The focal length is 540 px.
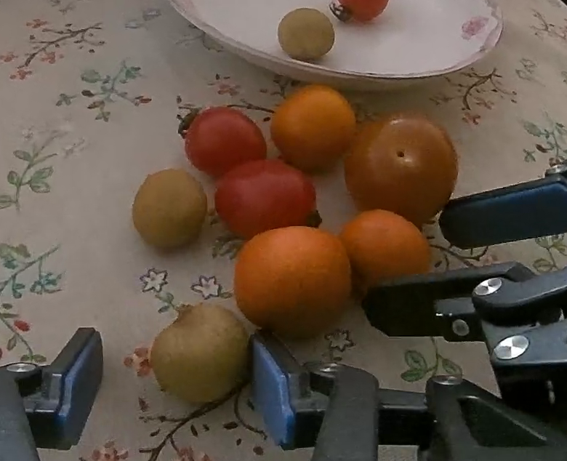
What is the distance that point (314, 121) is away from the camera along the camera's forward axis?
7.99 inches

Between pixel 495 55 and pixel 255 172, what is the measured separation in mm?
192

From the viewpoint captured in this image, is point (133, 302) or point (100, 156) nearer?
point (133, 302)

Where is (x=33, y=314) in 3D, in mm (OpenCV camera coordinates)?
(-82, 29, 165)

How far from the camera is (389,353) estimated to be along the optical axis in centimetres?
17.8

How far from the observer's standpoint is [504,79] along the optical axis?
10.97 inches

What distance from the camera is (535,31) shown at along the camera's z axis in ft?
1.024

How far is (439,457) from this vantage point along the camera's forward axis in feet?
0.254

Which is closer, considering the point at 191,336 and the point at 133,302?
the point at 191,336

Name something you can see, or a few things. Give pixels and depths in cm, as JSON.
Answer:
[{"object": "longan", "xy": [201, 352], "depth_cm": 14.6}]

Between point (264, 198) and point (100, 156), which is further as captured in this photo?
point (100, 156)

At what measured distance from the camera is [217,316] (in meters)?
0.152

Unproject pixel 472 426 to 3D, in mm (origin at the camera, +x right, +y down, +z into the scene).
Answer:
(36, 35, 92)

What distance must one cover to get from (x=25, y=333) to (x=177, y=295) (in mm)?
53

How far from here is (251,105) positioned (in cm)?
23.9

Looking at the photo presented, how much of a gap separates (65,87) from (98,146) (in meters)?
0.044

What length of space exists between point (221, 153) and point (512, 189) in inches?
4.05

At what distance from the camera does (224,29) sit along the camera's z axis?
0.250 m
